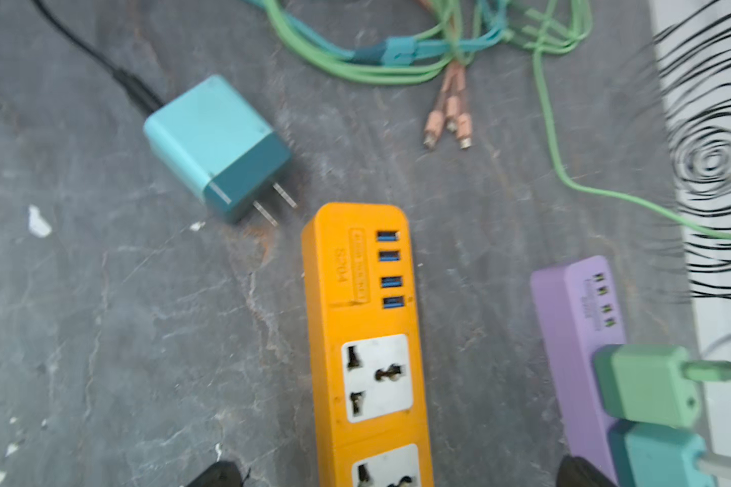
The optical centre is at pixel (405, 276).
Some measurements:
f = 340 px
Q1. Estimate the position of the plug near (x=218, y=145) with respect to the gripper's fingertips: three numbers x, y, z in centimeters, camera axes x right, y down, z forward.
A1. -7.5, -10.4, 5.0

